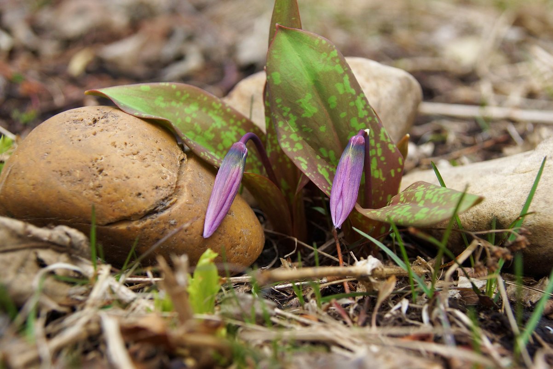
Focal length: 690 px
Q1. Where along the depth axis is the mottled leaf near x=203, y=133, counting from the camera?
A1. Seen from the camera, the mottled leaf near x=203, y=133 lies at a depth of 25.3 centimeters.

Q2. Where along the depth axis is the purple flower bud near x=224, y=187, counting from the camera?
A2. Seen from the camera, the purple flower bud near x=224, y=187 lies at a depth of 22.5 centimeters.

Q3. Where along the depth axis is the green grass blade near x=457, y=215, counting from the camera?
A3. Seen from the camera, the green grass blade near x=457, y=215 lies at a depth of 22.0 centimeters.

Q4. Where along the depth axis is the fallen branch near x=334, y=272, counting from the camera?
A4. Seen from the camera, the fallen branch near x=334, y=272 lies at a depth of 19.6 centimeters.

Q5. Where along the depth axis is the pale stone near x=372, y=82, counting from the camera?
A5. Seen from the camera, the pale stone near x=372, y=82 lies at a depth of 30.2 centimeters.

Q6. Where along the depth axis is the point at x=80, y=133, counting from the camera?
A6. Seen from the camera, the point at x=80, y=133 lies at a depth of 22.5 centimeters.

